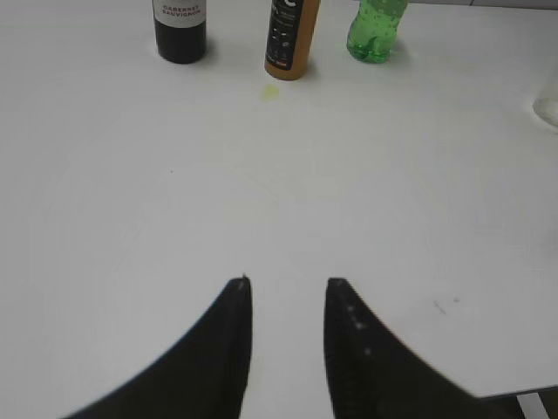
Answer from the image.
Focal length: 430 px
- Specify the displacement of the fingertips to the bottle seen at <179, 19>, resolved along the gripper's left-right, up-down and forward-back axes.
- That's 11.8 centimeters to the left, 8.9 centimeters up and 41.1 centimeters forward.
